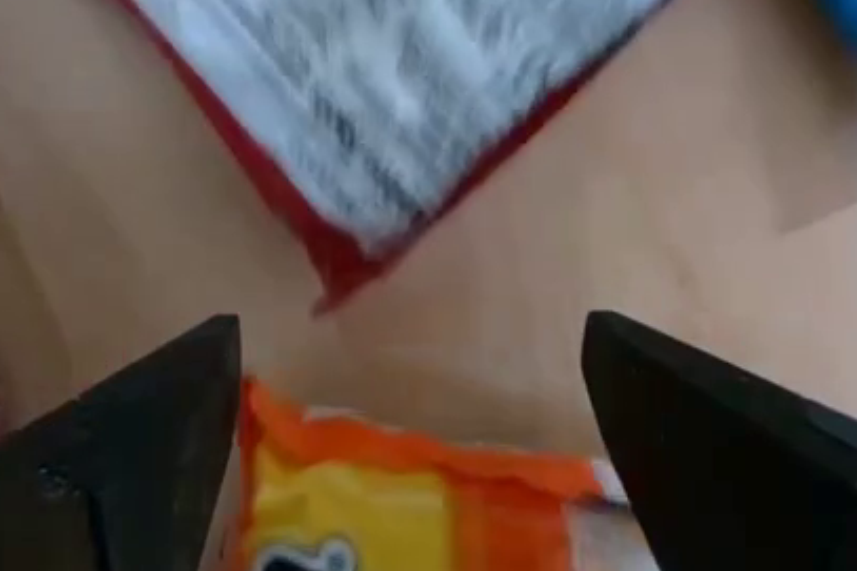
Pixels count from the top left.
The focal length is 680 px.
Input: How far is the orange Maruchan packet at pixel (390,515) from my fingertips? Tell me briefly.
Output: 2.7 centimetres from the fingertips.
